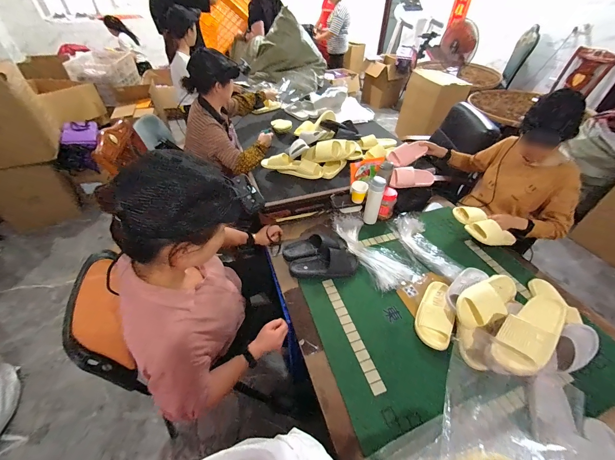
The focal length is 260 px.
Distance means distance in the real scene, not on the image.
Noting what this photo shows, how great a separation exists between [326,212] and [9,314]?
70.28 inches

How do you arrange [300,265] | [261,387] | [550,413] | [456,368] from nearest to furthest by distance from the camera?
[456,368], [550,413], [300,265], [261,387]

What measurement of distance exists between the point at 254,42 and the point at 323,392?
217.1 centimetres

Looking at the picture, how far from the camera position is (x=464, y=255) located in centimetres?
106.5

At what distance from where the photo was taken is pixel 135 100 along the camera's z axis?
2.20 metres

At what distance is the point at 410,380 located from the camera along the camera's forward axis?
72.2 cm

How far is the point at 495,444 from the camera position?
22.17 inches

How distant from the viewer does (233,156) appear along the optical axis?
1231 mm

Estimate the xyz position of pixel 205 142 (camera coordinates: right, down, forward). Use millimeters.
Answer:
(-481, -415, 1242)

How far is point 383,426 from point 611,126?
2.13 meters

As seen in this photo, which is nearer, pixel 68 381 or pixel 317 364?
pixel 317 364

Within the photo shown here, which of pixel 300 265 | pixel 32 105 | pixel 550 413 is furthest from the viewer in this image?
pixel 32 105

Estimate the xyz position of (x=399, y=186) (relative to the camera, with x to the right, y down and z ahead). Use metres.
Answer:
(0.432, -0.207, 1.241)

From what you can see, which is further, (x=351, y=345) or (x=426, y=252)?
(x=426, y=252)

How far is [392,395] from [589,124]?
204.1 cm

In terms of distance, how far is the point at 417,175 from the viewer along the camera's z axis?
1213 millimetres

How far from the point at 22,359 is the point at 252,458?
5.490ft

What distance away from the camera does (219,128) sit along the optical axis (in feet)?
4.02

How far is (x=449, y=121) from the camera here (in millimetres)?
1584

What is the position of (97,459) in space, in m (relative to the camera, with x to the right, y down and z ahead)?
(-0.825, 0.903, 1.033)

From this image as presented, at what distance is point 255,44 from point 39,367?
2.29 m

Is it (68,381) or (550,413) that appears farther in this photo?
(68,381)

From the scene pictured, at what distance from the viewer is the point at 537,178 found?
1.03 metres
